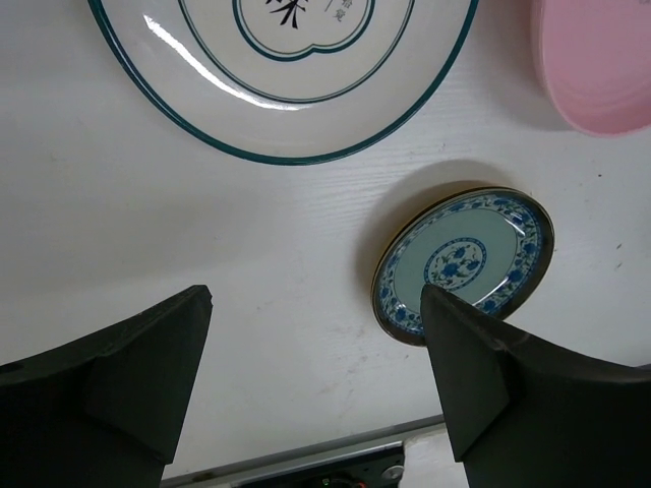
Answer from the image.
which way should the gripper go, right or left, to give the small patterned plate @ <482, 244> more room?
Left
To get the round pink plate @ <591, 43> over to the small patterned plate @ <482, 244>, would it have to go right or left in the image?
Left
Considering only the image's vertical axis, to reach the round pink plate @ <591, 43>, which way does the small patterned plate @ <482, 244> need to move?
Up
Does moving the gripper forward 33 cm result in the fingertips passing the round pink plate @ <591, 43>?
Yes
